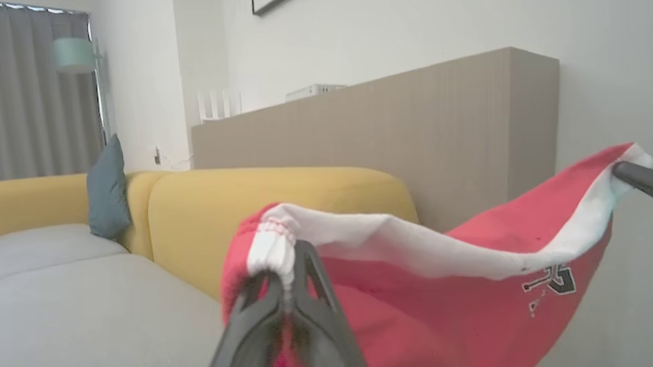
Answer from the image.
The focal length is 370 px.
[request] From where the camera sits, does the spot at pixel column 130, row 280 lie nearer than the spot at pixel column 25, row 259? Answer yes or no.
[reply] Yes.
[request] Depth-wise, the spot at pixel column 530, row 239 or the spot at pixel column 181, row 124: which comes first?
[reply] spot at pixel column 530, row 239
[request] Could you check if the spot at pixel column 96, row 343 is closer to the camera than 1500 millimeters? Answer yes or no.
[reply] Yes.
